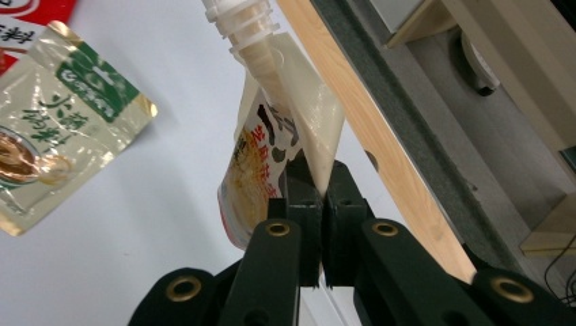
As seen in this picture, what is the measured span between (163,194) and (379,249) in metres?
0.306

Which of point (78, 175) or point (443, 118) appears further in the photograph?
point (443, 118)

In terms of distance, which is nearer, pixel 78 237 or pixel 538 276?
pixel 78 237

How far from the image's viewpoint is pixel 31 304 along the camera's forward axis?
0.257m

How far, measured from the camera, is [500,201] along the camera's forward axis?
55.39 inches

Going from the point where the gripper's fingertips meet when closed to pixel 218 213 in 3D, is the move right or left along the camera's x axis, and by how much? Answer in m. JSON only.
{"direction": "left", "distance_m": 0.088}

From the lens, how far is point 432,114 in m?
1.454

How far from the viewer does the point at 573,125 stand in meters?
1.046

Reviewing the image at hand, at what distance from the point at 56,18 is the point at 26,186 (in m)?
0.206

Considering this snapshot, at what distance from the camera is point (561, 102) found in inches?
41.30

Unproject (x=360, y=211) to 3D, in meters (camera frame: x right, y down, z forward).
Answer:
(0.019, 0.012, 0.075)

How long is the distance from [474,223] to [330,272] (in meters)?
1.502

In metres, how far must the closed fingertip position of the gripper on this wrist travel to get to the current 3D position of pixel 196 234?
0.246

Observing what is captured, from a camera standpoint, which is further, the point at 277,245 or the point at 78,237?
the point at 78,237

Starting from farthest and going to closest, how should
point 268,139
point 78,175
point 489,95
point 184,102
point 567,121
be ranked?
point 489,95 > point 567,121 > point 184,102 > point 78,175 > point 268,139

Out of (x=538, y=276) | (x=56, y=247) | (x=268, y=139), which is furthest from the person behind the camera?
(x=538, y=276)

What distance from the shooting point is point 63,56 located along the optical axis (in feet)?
0.981

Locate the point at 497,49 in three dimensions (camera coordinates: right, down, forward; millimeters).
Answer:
(829, -446, 1153)

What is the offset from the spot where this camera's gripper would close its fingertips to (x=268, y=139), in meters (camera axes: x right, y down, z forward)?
(-0.016, -0.016, 0.002)

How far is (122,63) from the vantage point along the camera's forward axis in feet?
1.184

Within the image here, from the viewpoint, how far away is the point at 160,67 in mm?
376

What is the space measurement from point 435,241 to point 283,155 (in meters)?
0.432

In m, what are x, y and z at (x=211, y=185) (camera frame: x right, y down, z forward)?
(-0.089, 0.027, 0.345)

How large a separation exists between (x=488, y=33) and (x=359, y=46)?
1.751ft

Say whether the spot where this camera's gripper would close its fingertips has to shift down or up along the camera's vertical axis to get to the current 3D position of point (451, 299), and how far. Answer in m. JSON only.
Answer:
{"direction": "down", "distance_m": 0.016}

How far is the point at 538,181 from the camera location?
5.120 ft

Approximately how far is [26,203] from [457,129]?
1643 mm
